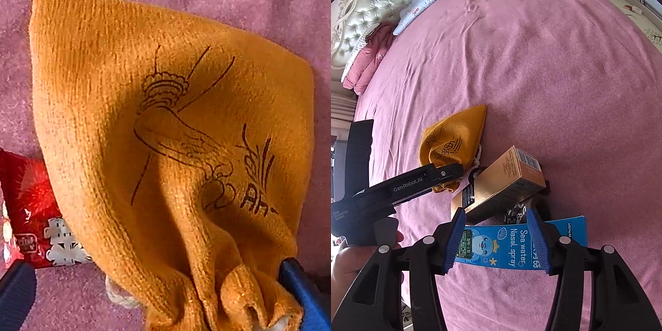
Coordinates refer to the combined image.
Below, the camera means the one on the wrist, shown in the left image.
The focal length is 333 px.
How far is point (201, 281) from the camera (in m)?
0.085
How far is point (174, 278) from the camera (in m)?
0.086
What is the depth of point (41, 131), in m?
0.090
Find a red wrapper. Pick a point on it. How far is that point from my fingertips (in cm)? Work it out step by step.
Where the fingertips would meet: at (153, 260), depth ~ 13.1 cm
Red wrapper: at (32, 213), depth ~ 11.1 cm
Forward = object depth - fingertip depth = 11.1 - 13.1 = -2.0 cm
Right of the fingertips ~ -4.3 cm
Down from the fingertips ~ -2.1 cm
Straight-line distance = sqrt(forward**2 + right**2 + down**2) = sqrt((-2.0)**2 + (-4.3)**2 + (-2.1)**2) = 5.2 cm
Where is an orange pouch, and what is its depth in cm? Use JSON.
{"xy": [153, 138], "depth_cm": 9.4}
